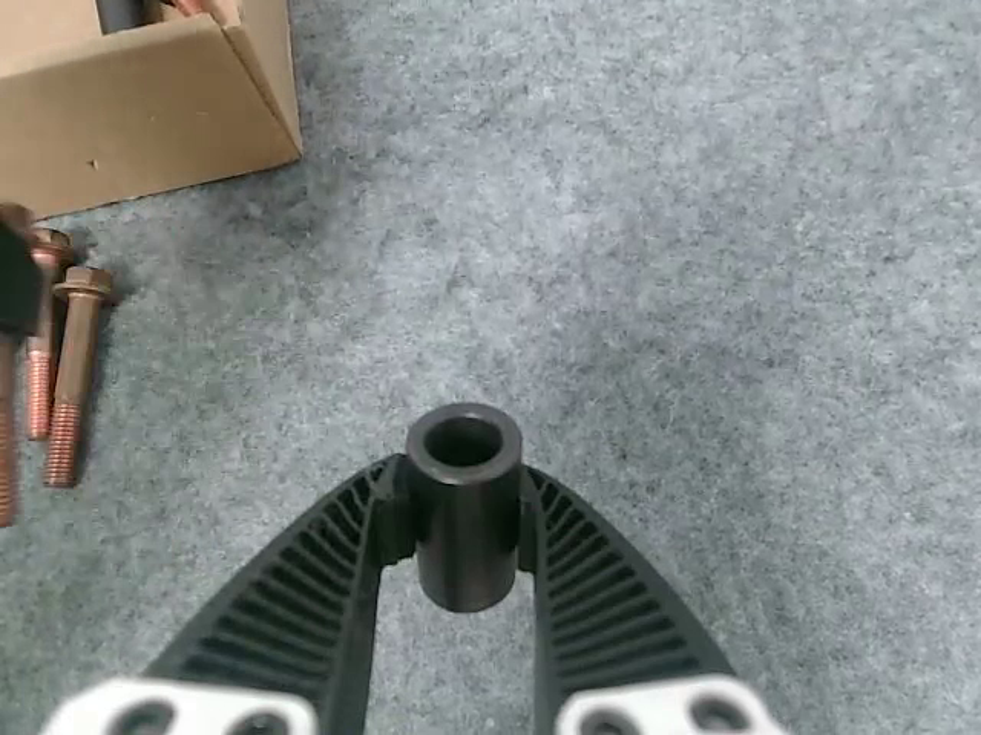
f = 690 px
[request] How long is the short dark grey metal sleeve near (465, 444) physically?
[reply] Approx. 0.039 m
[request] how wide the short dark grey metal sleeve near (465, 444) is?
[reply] Approx. 0.018 m
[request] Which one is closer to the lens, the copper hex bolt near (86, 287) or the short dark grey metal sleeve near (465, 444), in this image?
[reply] The short dark grey metal sleeve
